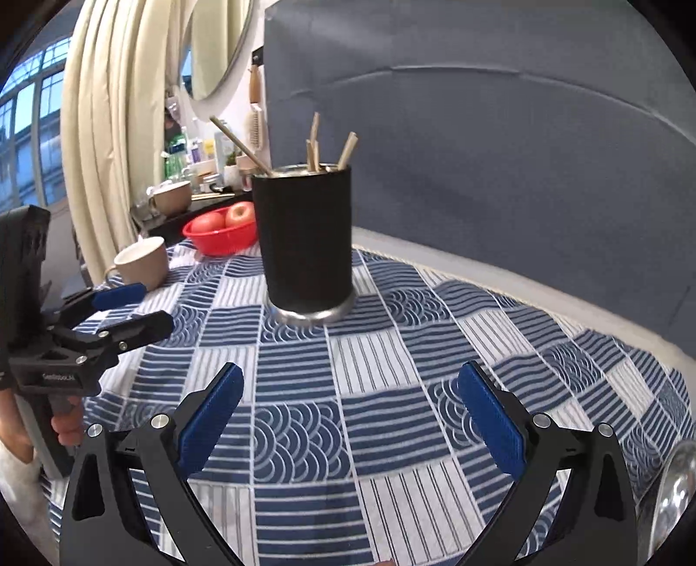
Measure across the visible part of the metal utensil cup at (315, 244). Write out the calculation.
Physical span ≈ 9.6 cm
Opposite edges: (260, 246), (350, 243)
Span in pixels = √((350 − 260)² + (246 − 243)²) = 90 px
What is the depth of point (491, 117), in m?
0.279
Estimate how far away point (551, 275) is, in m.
0.321
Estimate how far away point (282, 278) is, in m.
0.279
